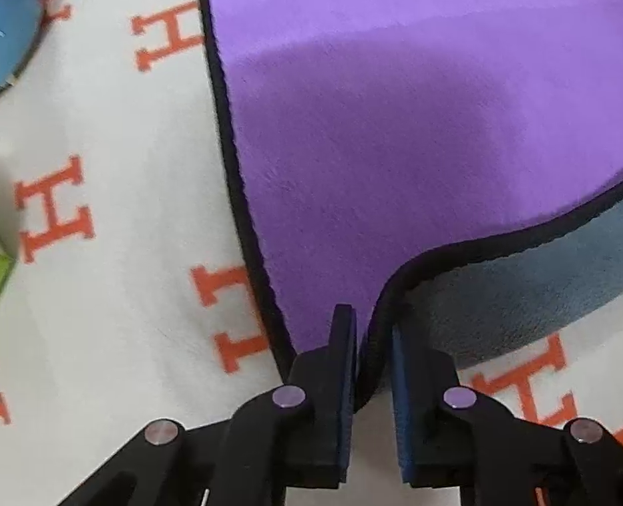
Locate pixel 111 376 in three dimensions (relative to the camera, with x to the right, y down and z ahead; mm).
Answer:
(-88, 54, 158)

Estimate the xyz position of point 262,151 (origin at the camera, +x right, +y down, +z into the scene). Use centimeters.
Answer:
(-2.1, -4.2, 16.7)

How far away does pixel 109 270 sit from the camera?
0.166m

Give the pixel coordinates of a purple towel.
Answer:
[420,43]

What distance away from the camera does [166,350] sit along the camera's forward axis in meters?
0.159

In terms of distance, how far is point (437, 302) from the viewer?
0.452ft

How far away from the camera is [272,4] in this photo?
181 mm

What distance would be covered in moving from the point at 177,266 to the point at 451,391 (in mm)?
123

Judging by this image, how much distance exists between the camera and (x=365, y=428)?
0.494 ft

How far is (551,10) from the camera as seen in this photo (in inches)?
6.94

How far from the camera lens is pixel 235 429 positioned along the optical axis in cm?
7.4

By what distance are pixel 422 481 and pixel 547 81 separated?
7.49 inches

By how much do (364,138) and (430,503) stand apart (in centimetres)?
15.7

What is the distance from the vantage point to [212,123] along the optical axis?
17.5 centimetres

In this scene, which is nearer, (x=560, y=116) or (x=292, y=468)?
(x=292, y=468)

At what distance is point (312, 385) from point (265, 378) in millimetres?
72

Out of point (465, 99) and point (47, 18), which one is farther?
point (47, 18)

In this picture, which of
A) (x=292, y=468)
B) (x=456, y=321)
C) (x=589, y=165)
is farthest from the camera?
(x=589, y=165)
